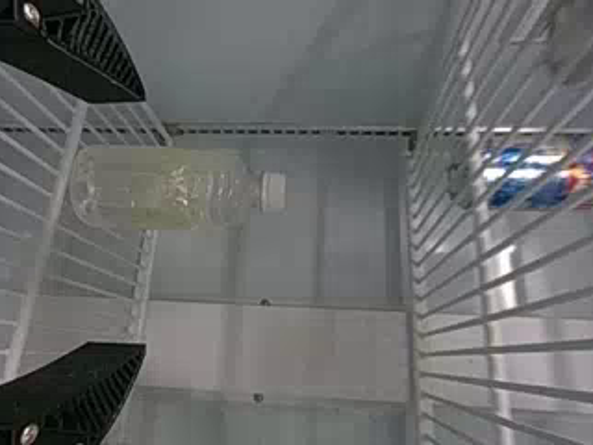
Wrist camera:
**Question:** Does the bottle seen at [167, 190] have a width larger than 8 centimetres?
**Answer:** No

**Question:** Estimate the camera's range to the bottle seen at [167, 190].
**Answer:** 28.0 centimetres

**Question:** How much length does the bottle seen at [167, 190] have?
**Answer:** 15.2 centimetres

